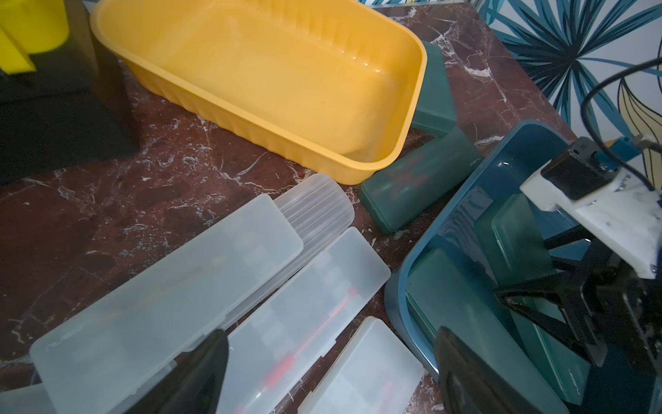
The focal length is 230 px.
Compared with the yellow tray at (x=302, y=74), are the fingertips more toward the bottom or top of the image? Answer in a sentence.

The fingertips are closer to the bottom edge than the yellow tray at (x=302, y=74).

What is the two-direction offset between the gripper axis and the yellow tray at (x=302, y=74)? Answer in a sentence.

The alignment correction needed for the yellow tray at (x=302, y=74) in gripper coordinates is 4.3 centimeters left and 9.6 centimeters up.

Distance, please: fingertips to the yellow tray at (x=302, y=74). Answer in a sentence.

The Euclidean distance from the gripper fingertips to the yellow tray at (x=302, y=74) is 35.7 centimeters.

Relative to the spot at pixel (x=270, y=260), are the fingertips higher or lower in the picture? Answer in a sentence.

The fingertips are lower in the picture.

